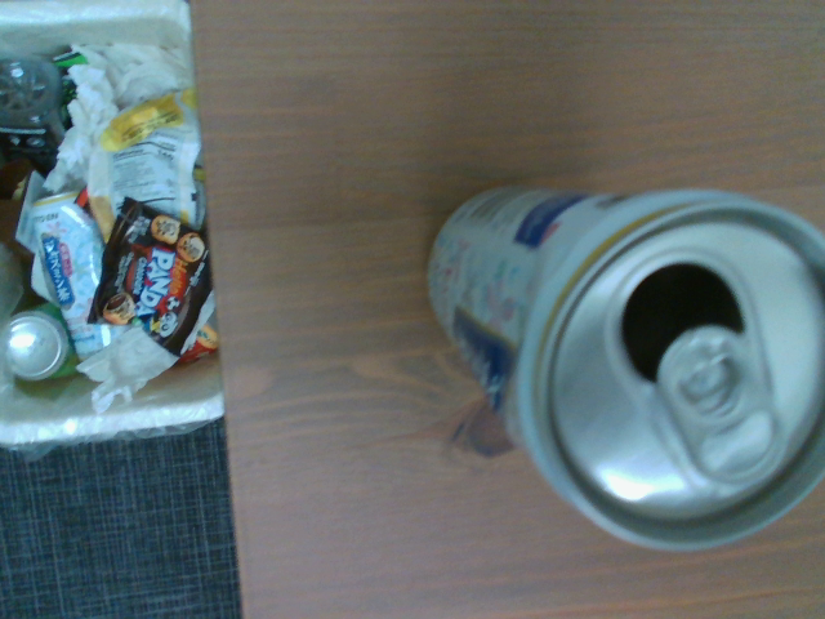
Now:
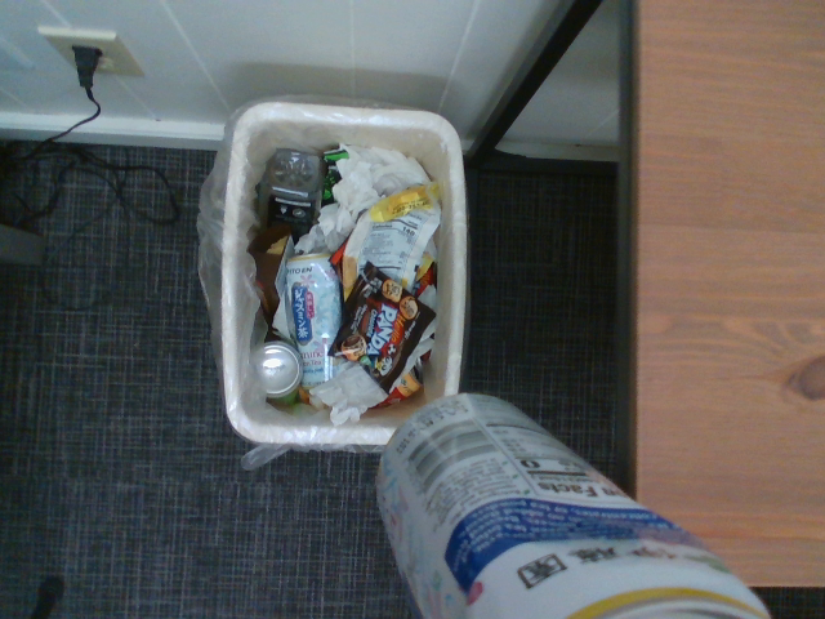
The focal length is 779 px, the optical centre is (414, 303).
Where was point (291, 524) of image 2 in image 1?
[158, 469]
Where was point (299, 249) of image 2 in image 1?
[48, 188]
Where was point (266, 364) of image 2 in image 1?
[13, 343]
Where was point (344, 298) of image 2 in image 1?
[105, 247]
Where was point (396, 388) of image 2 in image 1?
[195, 343]
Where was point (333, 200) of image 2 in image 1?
[71, 122]
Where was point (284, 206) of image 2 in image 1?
[14, 137]
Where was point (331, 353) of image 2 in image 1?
[93, 320]
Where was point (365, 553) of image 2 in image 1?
hidden
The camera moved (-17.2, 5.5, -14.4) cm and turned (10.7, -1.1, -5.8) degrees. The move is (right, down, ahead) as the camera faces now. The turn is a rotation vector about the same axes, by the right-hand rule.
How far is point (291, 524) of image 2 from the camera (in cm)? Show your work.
In image 1: (158, 469)
Lens distortion: small
Corrected for the turn = (158, 469) rotated by (-10.7, 1.1, 5.8) degrees = (137, 599)
Shift in x = 137 − 291 = -154 px
Pixels from centre = 137 − 414 = -277 px
Depth = (focal length × move right − pixels from centre × move ahead) / shift = (779 × (-17.2) − (-277) × (-14.4)) / (-154) = (-13398.8 − 3988.8) / (-154) = -17387.6 / (-154) = 112.9 cm
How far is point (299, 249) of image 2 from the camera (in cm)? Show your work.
In image 1: (48, 188)
Lens distortion: small
Corrected for the turn = (48, 188) rotated by (-10.7, 1.1, 5.8) degrees = (77, 300)
Shift in x = 77 − 299 = -222 px
Pixels from centre = 77 − 414 = -337 px
Depth = (focal length × move right − pixels from centre × move ahead) / shift = (779 × (-17.2) − (-337) × (-14.4)) / (-222) = (-13398.8 − 4852.8) / (-222) = -18251.6 / (-222) = 82.2 cm
